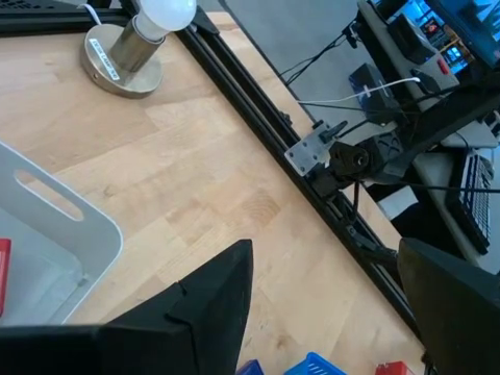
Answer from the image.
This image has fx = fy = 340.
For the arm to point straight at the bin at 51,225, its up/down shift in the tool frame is 7.0 cm down.
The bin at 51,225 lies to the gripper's left.
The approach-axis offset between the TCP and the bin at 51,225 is 16.1 cm.
